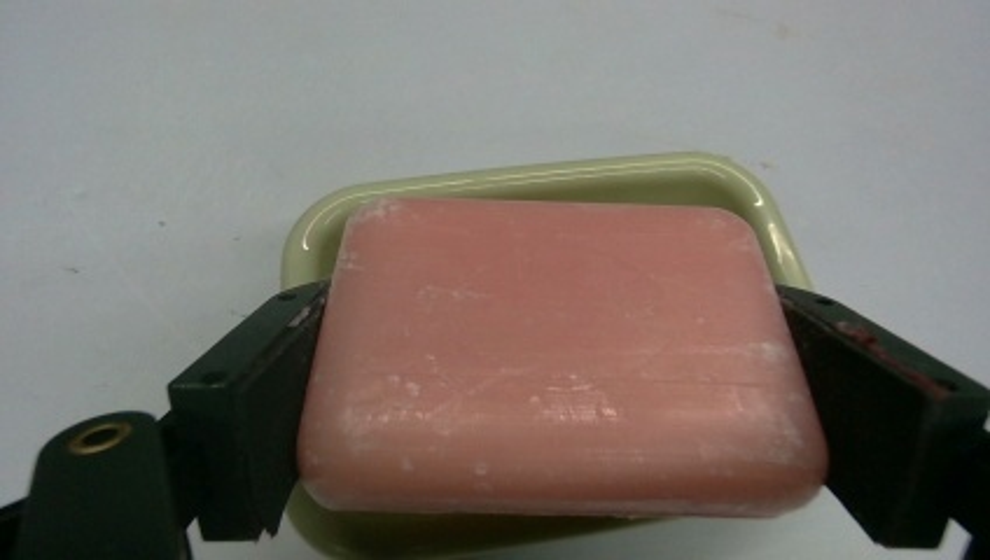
Find the true width of the soap. Tell me briefly.
Answer:
About 5.0 cm, judging by the image.
Looking at this photo, what's the depth of the soap? Tell me briefly.
Answer:
7.2 cm, roughly.
How long do you think the soap is? Answer in a sentence.
Answer:
I'd guess 7.2 cm.
Estimate the distance between the camera and the pale green dish at x=689, y=180. Tell me briefly.
Answer:
13.1 cm from the camera.
